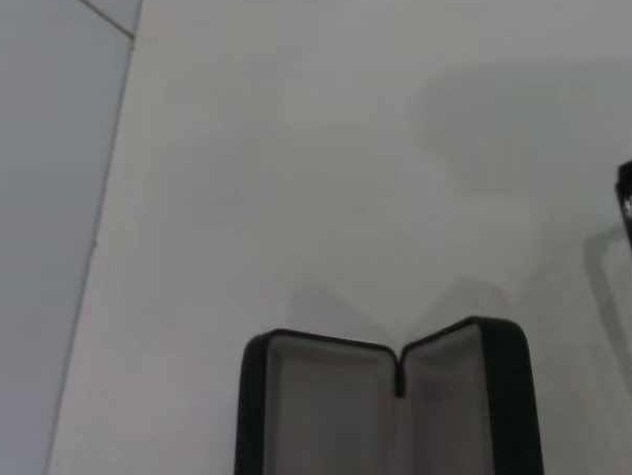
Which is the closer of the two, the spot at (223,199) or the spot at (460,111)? spot at (460,111)
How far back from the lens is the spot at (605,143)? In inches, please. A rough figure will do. 10
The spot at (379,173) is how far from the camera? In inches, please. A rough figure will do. 11
